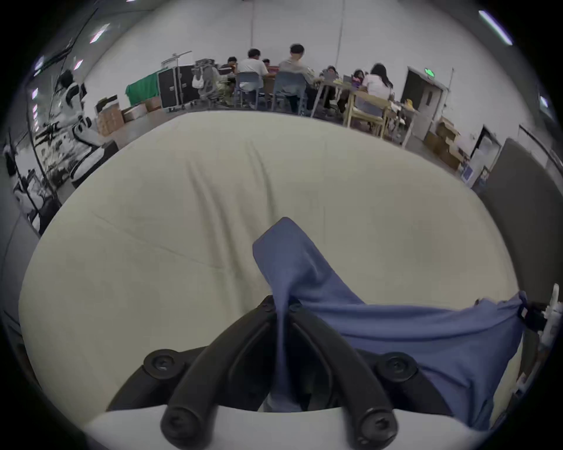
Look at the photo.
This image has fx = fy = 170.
What's the difference between how far point 362,223 is and how far point 319,332 is from the camera? Tell me briefly.
=> 7.5 inches farther.
Depth of point 354,222 from the viewer? Tell me briefly.
=> Depth: 10.4 inches.
quick q: point 314,298 under 6.9 inches from the cam? Return a boolean.
=> True
Roughly how far is point 362,223 from point 319,332 in the actual scene? Tell me briefly.
=> Somewhere around 9.1 inches.
How far off is point 251,81 from whoever took this picture? Tell me briefly.
=> 82.4 inches from the camera.
the depth at point 272,199? Tell me briefly.
=> That's 11.0 inches.
Please tell me the depth of point 306,151 as seen from the camera. Tell me briefly.
=> Roughly 16.5 inches from the viewpoint.
